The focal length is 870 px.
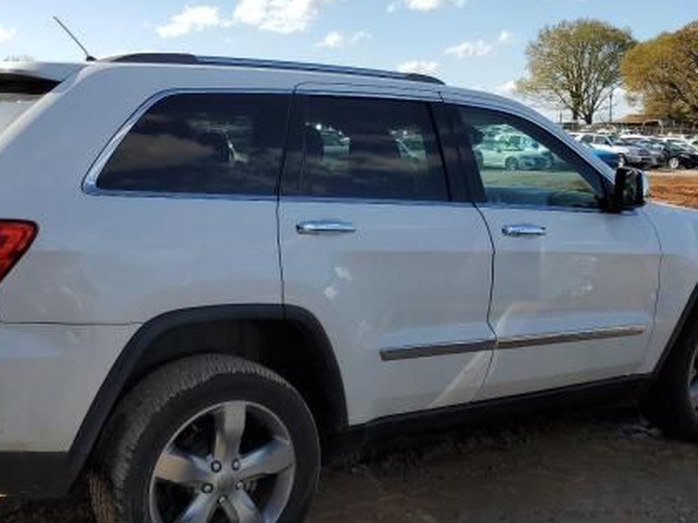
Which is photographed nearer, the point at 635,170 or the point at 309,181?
the point at 309,181

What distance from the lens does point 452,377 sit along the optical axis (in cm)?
359

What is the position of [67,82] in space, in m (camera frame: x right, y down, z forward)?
(-0.94, -0.60, 2.88)

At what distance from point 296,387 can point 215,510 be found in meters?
0.59

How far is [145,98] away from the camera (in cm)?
294

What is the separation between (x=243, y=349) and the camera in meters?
3.20

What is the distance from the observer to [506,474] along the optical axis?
421 cm

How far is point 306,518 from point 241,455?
2.05 feet

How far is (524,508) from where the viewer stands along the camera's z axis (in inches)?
151

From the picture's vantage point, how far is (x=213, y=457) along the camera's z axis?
295 cm

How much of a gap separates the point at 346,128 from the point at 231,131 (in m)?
0.52

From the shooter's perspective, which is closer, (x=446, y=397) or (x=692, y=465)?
(x=446, y=397)

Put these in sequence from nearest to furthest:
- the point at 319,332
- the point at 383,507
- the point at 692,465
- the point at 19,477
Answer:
the point at 19,477
the point at 319,332
the point at 383,507
the point at 692,465

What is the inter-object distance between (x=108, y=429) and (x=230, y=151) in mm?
1054

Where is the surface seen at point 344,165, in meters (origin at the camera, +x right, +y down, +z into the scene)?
(-0.02, -0.37, 3.35)

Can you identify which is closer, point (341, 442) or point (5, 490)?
point (5, 490)

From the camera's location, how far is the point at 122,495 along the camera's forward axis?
272cm

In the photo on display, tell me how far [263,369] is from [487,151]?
4.97 ft

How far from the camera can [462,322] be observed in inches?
140

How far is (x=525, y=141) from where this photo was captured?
4067 mm

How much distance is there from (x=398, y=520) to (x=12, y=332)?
186 cm

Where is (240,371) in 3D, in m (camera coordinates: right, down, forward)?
(-0.37, 0.38, 2.95)

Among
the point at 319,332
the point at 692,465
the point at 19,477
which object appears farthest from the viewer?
the point at 692,465
